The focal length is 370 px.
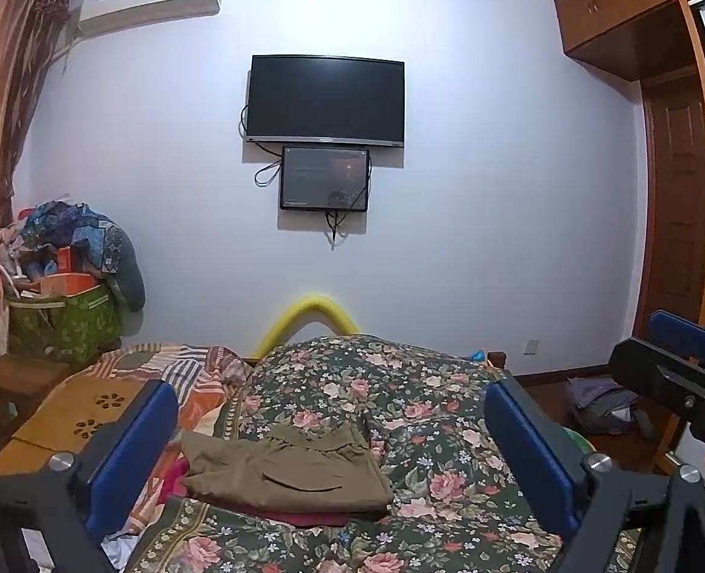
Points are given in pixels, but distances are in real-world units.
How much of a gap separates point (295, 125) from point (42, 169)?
4.842 feet

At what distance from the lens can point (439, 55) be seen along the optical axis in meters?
1.635

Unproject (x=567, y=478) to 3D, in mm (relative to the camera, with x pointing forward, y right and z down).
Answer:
(79, 60, 53)

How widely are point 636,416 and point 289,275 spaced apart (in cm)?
190.9

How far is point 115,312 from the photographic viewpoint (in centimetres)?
159.4

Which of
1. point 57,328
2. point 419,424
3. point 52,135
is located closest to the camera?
point 419,424

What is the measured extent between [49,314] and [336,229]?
1378 millimetres

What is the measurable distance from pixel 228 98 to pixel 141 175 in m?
0.575

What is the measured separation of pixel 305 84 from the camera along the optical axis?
5.011 ft

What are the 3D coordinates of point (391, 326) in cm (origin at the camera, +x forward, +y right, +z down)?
(188.1, 20.1, 20.3)

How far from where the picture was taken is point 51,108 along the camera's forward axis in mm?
1397

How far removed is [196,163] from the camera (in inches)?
63.01

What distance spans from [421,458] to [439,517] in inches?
4.91

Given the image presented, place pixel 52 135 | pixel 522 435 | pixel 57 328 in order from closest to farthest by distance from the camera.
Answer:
pixel 522 435
pixel 57 328
pixel 52 135

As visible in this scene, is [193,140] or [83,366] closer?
[83,366]

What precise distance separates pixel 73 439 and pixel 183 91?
1.630 m

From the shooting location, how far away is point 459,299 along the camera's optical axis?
190.2cm

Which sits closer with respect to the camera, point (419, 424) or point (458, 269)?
point (419, 424)

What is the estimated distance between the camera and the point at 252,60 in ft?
4.845

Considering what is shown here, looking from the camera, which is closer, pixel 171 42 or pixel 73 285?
pixel 73 285

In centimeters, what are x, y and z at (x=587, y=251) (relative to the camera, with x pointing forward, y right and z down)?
(196.1, 145.8, -20.7)

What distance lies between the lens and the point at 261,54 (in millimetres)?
1474

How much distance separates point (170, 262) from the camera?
5.469ft
